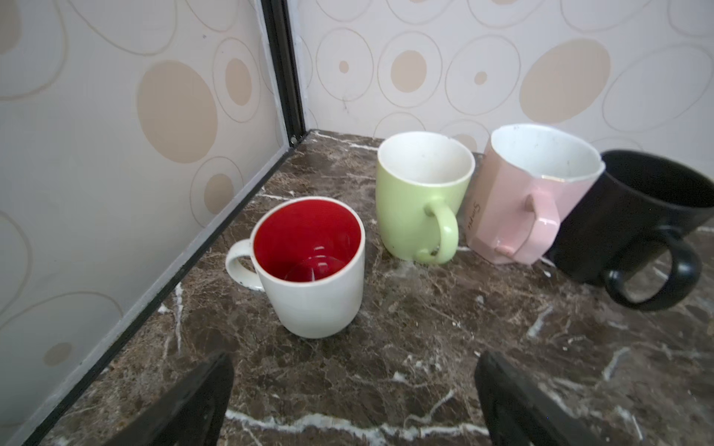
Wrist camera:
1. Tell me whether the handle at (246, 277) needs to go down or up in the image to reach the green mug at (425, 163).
Up.
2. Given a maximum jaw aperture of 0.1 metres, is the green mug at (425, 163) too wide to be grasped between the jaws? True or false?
False.
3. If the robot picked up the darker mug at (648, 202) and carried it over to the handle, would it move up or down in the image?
Down.
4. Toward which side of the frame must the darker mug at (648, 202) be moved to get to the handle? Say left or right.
Left.
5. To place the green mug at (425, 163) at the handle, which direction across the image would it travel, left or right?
Left.
